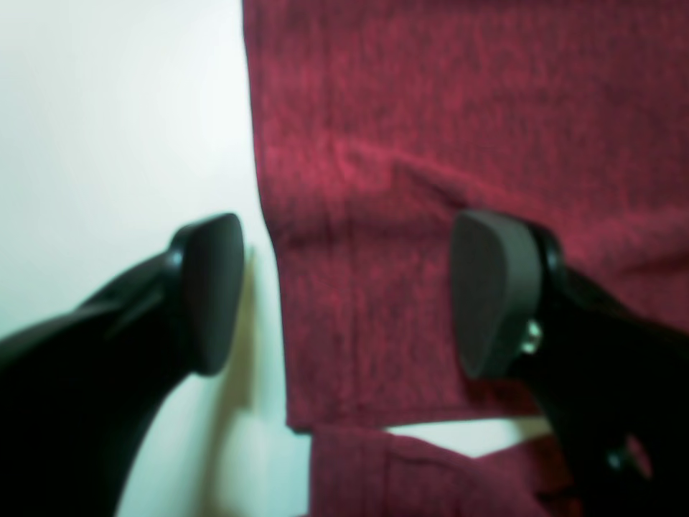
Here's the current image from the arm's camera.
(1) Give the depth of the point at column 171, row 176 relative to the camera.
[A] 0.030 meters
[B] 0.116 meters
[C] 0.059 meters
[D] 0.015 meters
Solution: [B]
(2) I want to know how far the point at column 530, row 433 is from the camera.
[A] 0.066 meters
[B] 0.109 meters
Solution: [B]
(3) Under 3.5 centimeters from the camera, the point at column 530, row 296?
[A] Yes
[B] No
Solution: [B]
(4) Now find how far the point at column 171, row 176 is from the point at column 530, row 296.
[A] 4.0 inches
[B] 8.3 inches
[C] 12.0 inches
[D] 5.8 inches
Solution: [A]
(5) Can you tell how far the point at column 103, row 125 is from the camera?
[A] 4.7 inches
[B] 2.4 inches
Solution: [A]
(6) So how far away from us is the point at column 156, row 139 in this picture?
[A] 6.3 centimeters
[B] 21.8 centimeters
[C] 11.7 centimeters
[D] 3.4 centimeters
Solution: [C]
